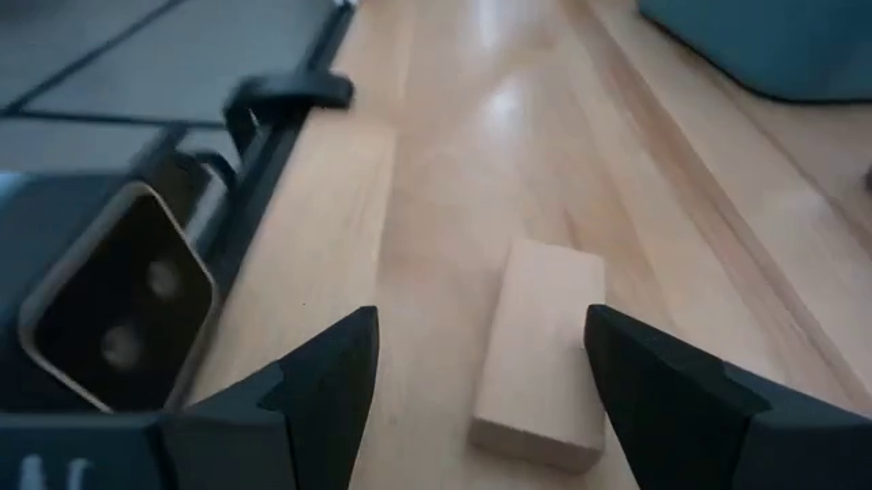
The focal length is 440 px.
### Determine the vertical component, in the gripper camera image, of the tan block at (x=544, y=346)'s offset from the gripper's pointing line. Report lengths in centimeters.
0.8 cm down

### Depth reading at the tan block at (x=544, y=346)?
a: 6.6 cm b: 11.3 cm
b

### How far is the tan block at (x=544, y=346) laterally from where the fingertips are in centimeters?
1.7 cm to the right

